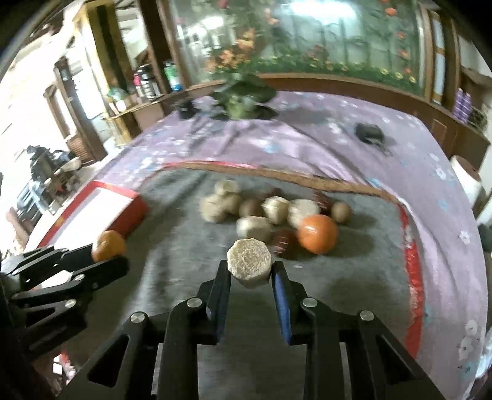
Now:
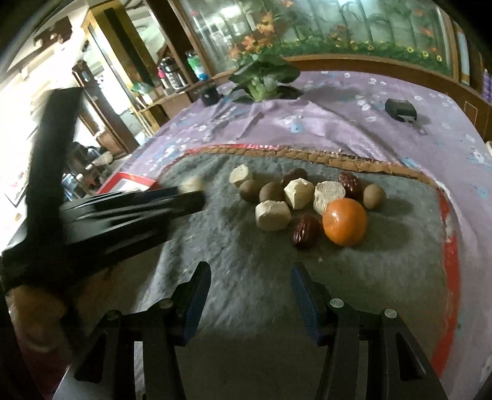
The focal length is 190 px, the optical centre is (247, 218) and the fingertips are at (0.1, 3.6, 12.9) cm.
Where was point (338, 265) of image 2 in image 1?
[314, 270]
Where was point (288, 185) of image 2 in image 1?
[265, 201]
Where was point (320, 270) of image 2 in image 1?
[297, 274]
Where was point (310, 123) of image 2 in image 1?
[284, 144]
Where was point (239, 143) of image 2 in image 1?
[218, 161]
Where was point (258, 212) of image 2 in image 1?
[239, 226]
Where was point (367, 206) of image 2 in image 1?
[337, 221]
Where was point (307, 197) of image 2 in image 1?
[284, 213]
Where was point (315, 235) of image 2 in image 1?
[292, 246]
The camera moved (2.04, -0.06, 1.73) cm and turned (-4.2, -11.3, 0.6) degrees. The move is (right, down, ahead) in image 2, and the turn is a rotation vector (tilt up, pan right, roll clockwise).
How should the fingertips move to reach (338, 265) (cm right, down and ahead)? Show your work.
In image 1: (314, 270)
Lens distortion: too large to triangulate
Depth by eye ≈ 12.5 cm
Right of the camera ≈ 6.6 cm
Down from the camera ≈ 3.4 cm
From the fingertips = (right, down, depth) - fingertips = (6.6, 3.4, 12.5) - (0.1, 3.6, 12.9) = (6.5, -0.2, -0.4) cm
Between the fingers? no
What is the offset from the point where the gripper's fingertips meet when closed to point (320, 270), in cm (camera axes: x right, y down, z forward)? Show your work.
In image 1: (297, 274)
Lens distortion: too large to triangulate
Depth by eye ≈ 12.8 cm
Right of the camera ≈ 5.3 cm
Down from the camera ≈ 3.7 cm
From the fingertips = (right, down, depth) - fingertips = (5.3, 3.7, 12.8) - (0.1, 3.6, 12.9) = (5.2, 0.1, -0.1) cm
Between the fingers? no
